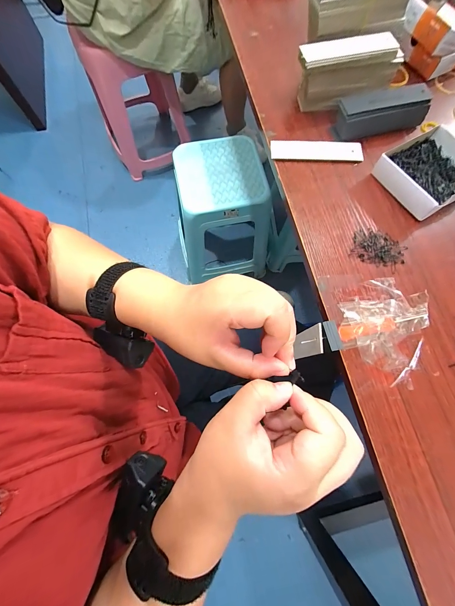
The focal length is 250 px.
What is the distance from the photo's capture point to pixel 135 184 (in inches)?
48.99

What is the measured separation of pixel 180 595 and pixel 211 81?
177.0cm

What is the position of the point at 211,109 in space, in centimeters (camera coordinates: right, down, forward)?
(-9.0, -110.7, 141.4)

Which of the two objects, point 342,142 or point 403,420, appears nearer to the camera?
point 403,420

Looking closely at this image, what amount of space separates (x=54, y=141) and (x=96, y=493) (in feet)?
5.850

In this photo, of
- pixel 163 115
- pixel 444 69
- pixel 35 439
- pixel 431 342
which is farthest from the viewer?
pixel 163 115

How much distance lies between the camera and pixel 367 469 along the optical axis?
0.909 meters

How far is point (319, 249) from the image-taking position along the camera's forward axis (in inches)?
12.06

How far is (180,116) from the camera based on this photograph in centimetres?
105.2

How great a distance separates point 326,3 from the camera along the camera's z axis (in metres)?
0.293

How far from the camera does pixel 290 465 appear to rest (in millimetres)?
141

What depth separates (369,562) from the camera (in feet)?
2.684

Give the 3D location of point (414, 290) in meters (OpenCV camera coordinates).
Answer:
(0.221, -0.015, 0.292)

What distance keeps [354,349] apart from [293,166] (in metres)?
0.257

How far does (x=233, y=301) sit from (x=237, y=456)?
3.78 inches

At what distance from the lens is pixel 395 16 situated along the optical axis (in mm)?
324

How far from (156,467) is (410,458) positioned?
0.242 m

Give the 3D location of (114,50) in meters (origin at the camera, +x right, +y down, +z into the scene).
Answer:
(-0.357, -0.803, 0.783)

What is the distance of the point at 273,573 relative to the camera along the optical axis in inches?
60.44

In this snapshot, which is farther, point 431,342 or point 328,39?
point 328,39

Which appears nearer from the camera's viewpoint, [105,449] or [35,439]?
[35,439]

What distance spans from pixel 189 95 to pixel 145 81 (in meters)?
0.256

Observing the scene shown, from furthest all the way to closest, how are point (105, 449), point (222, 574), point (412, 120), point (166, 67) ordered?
1. point (222, 574)
2. point (166, 67)
3. point (412, 120)
4. point (105, 449)
